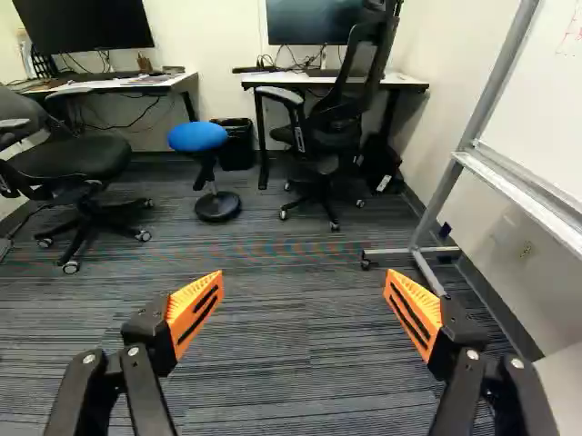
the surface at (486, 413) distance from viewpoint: 0.75 m
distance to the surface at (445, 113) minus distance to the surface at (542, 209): 0.81 m
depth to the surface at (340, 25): 1.39 m
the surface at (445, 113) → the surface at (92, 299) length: 2.25 m
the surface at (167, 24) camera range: 1.56 m
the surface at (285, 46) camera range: 1.63 m
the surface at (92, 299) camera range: 1.07 m
